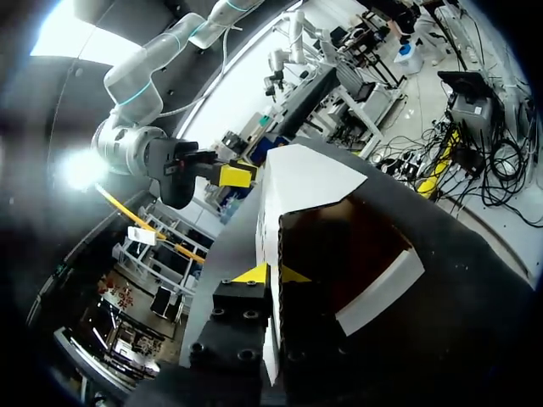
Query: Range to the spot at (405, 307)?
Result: 7.8 centimeters
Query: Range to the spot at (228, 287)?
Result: 8.0 centimeters
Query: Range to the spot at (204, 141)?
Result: 455.5 centimeters
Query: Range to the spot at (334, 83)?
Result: 106.1 centimeters
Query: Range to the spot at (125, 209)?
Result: 91.3 centimeters
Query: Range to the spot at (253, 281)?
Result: 8.8 centimeters
